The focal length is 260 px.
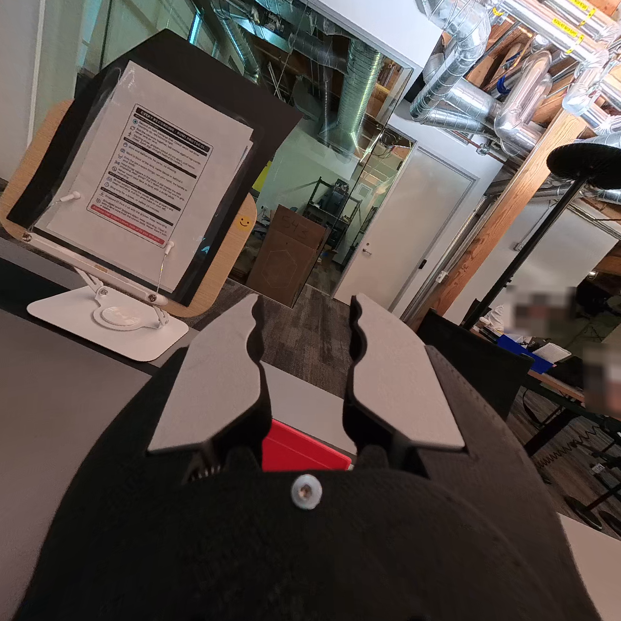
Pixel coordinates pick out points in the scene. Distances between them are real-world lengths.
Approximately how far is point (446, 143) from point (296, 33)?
2328mm

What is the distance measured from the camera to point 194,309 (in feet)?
1.382

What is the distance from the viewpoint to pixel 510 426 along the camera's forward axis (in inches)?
118.98

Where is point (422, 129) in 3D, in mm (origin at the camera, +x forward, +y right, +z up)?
(3349, 1436, 2326)

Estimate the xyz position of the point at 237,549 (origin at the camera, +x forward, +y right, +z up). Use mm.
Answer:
(43, -12, -40)

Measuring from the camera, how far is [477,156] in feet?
11.232

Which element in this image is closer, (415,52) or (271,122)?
(271,122)

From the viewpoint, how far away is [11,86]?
2.191m

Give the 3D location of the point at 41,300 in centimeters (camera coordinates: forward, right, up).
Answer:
(46.6, -48.2, 1.8)

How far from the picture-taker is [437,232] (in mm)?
3861

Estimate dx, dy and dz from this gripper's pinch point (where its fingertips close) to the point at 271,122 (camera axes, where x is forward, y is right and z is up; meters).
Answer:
(0.328, -0.069, 0.334)

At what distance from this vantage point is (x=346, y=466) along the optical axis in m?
0.352

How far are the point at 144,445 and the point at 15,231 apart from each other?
21.17 inches

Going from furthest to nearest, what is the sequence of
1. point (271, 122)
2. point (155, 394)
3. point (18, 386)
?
point (271, 122) → point (18, 386) → point (155, 394)

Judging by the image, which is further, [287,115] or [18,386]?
[287,115]

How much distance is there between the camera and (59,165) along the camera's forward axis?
394 mm

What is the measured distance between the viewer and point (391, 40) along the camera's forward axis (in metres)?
2.067

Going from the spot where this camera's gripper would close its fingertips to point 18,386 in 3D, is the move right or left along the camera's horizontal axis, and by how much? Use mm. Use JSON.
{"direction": "left", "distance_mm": 377}

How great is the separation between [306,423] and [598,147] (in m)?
1.810

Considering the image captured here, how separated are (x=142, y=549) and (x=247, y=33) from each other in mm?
6046

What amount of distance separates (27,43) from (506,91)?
4318 mm

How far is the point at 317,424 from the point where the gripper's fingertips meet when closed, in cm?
46.2

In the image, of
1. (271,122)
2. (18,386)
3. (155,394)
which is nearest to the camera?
(155,394)

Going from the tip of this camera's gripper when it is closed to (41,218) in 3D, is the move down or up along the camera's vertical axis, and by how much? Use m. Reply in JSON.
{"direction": "up", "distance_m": 0.130}

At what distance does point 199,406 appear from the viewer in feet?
0.234

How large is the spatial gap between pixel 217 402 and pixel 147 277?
0.413 meters
